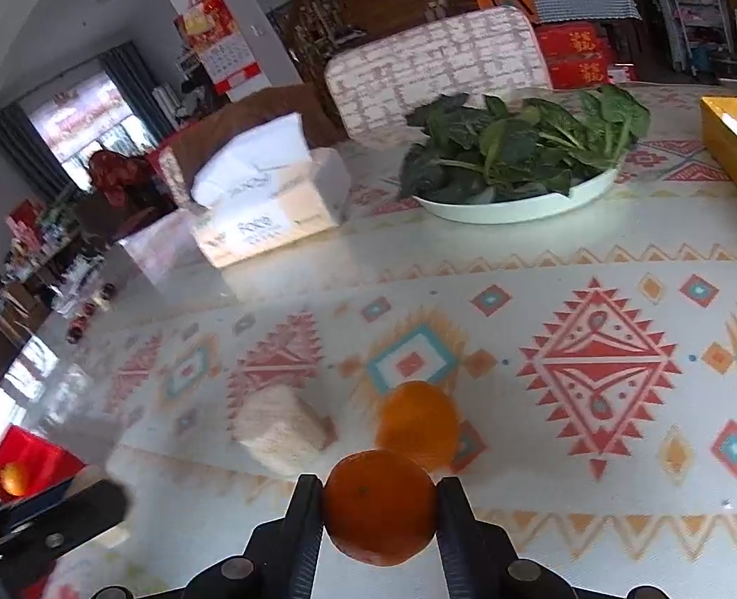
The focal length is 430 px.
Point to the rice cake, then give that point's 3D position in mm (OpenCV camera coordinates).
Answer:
(284, 429), at (-36, 55, 173)

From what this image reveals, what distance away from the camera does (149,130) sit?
231.99 inches

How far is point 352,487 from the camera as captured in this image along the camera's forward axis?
0.102 metres

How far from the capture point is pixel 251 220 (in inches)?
14.70

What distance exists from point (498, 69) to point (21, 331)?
16.041ft

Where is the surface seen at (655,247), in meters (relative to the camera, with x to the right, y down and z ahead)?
(0.161, -0.037, 0.203)

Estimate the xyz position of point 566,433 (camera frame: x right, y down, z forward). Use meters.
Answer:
(0.077, 0.050, 0.147)

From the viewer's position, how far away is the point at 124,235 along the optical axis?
3.111m

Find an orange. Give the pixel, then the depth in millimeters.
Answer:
(379, 507), 98 millimeters

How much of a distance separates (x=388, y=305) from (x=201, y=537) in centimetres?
16.8

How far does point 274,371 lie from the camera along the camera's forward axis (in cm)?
25.5

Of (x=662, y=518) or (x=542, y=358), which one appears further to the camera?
(x=542, y=358)

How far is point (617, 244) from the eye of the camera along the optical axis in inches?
8.52

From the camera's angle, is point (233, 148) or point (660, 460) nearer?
point (660, 460)

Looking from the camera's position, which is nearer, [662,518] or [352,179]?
[662,518]

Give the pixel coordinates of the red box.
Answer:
[13, 462]

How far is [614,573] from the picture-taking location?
0.099 m

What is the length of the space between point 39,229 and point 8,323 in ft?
3.780

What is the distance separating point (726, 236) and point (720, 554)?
0.184 metres

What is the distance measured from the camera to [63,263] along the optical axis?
3.492m
